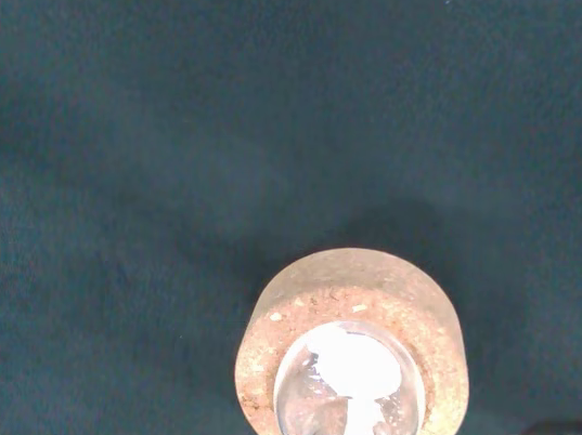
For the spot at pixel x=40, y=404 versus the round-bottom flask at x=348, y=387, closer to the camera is the round-bottom flask at x=348, y=387.
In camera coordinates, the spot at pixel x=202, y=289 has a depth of 252 mm.
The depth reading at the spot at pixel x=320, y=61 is 210 mm.
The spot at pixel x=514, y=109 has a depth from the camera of 206 mm.
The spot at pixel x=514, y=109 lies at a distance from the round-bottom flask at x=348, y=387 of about 102 mm.
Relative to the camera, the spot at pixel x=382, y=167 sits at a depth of 221 mm.
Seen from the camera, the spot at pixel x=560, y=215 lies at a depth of 217 mm.
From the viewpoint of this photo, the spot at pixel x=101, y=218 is 247 mm away.
